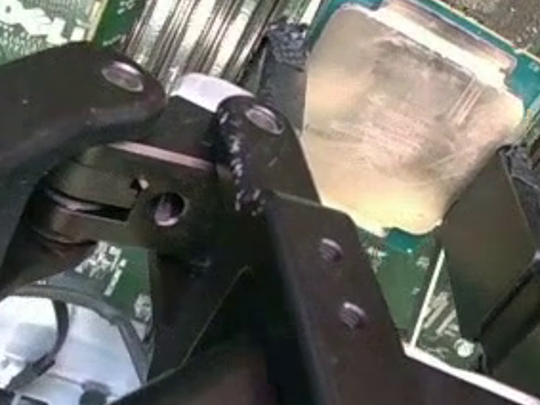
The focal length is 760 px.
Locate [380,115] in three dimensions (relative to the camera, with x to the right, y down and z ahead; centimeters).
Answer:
(2.1, -1.6, 14.2)

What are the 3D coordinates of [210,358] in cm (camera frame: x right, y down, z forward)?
(-0.6, 1.5, 7.7)

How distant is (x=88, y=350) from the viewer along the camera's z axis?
0.995 feet

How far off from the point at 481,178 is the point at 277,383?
85mm

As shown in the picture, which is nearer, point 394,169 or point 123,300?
point 394,169

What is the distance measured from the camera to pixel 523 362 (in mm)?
109

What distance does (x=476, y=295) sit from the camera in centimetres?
13.4

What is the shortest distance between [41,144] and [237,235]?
2.5 centimetres

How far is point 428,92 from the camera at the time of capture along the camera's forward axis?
0.454 ft

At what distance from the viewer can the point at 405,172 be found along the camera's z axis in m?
0.148

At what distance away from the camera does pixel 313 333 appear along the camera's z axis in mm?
74

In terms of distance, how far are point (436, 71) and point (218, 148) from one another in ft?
0.161

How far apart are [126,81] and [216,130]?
0.047 ft

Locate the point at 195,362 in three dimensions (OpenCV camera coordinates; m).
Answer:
(-0.007, 0.016, 0.076)

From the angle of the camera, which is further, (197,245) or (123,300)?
(123,300)

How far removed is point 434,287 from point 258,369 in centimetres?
19.3

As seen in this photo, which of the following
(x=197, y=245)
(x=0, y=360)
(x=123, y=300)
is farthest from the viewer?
(x=0, y=360)

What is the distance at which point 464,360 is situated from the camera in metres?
0.279

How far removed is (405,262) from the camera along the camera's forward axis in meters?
0.254

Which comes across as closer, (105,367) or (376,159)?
(376,159)

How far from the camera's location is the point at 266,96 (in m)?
0.125

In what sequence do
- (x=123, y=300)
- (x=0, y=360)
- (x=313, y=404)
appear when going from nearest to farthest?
(x=313, y=404) → (x=123, y=300) → (x=0, y=360)
